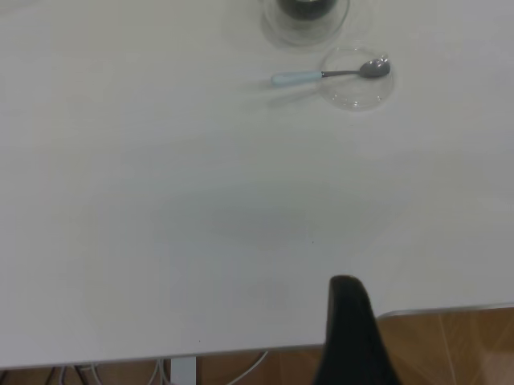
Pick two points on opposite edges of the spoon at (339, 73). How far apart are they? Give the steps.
Real size ≈ 13.8 cm
Opposite edges: (272, 84), (389, 66)
Size in pixels = sqrt((389 - 272)^2 + (84 - 66)^2) = 118 px
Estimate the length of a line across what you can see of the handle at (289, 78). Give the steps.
Real size ≈ 5.9 cm
Opposite edges: (271, 80), (321, 75)
Size in pixels = sqrt((321 - 271)^2 + (80 - 75)^2) = 50 px
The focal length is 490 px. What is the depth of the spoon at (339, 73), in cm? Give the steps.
Distance from the camera = focal length * real size / size in pixels = 490 * 13.8 / 118 = 57.3 cm
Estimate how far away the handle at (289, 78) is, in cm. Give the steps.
Distance from the camera = focal length * real size / size in pixels = 490 * 5.9 / 50 = 57.8 cm
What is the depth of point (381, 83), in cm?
57.0
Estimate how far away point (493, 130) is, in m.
0.539
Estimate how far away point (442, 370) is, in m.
1.382
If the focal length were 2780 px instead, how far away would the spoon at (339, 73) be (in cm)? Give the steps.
Distance from the camera = focal length * real size / size in pixels = 2780 * 13.8 / 118 = 325.1 cm
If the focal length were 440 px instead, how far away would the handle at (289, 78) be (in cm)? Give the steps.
Distance from the camera = focal length * real size / size in pixels = 440 * 5.9 / 50 = 51.9 cm
